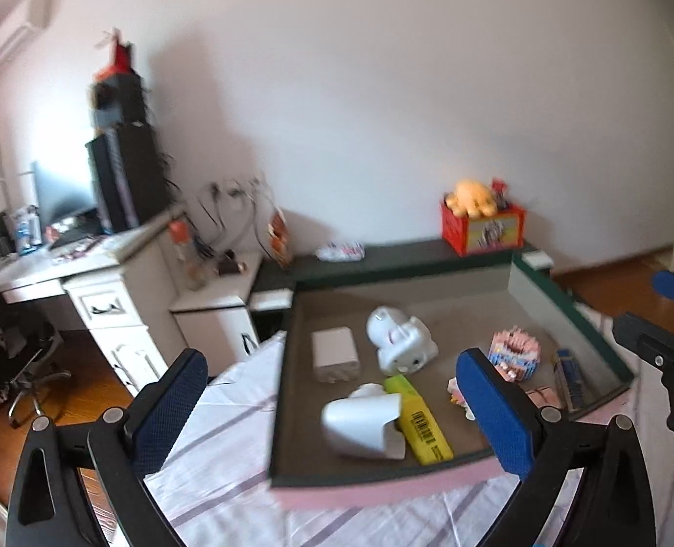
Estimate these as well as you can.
| nearest pick (the surface at (185, 408), the pink block toy at (515, 353)) | The surface at (185, 408) |
| the shallow tray at (562, 308) observed depth | 0.243 m |
| closer to viewer the surface at (272, 261) vs the surface at (263, 438) | The surface at (263, 438) |
| the surface at (257, 225) distance from lens | 1.224 m |
| the surface at (90, 148) minus the surface at (366, 470) depth | 0.512 m |
| the surface at (238, 120) z distance from camera | 1.034 m |
| straight-line distance the shallow tray at (562, 308) to the pink block toy at (515, 353) | 0.076 m |
